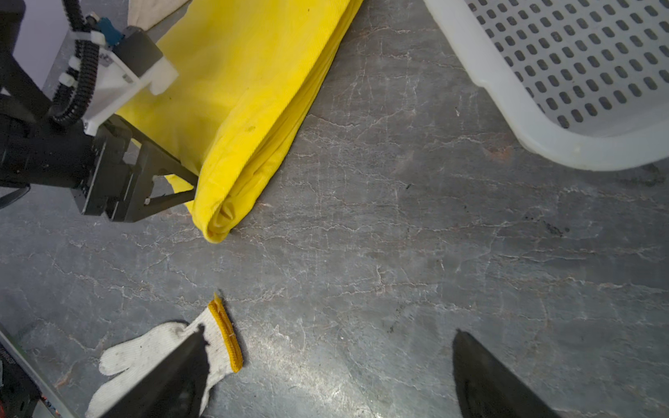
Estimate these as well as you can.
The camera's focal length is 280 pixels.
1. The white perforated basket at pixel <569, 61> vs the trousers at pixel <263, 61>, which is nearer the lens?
Closer: the white perforated basket
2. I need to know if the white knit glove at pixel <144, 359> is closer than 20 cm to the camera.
No
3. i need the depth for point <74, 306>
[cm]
It's roughly 36.3 cm from the lens.
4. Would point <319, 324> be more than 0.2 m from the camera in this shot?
Yes
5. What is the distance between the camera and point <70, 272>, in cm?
That's 37.8 cm.
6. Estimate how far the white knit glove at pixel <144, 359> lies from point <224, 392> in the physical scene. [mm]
Roughly 106 mm.
